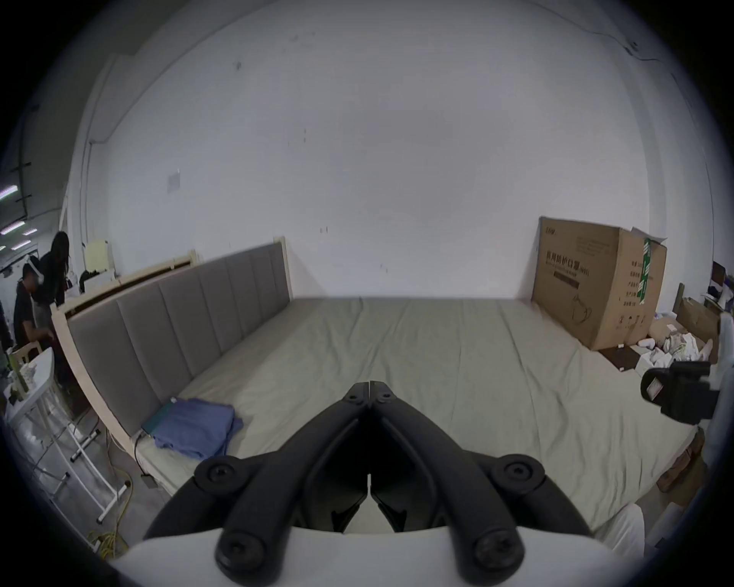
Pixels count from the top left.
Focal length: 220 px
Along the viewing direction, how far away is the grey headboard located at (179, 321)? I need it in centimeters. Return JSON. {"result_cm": 52.0}
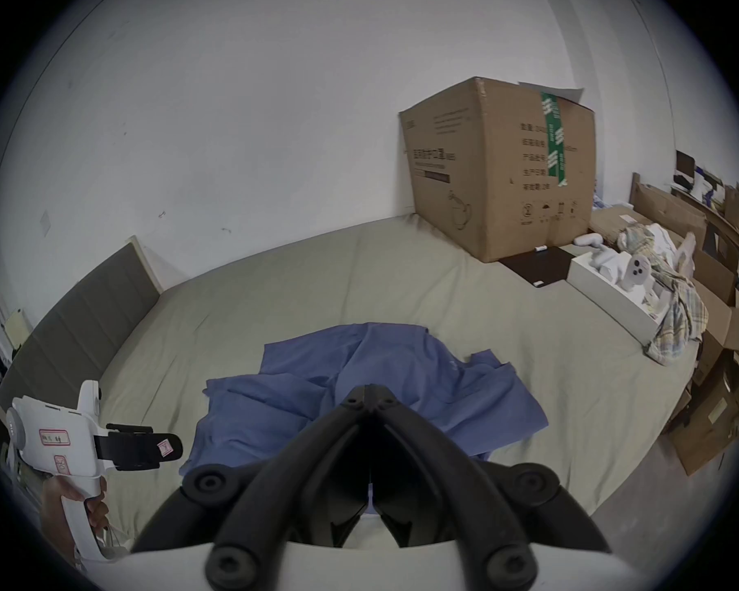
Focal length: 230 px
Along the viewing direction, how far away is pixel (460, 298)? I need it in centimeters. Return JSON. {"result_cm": 49.1}
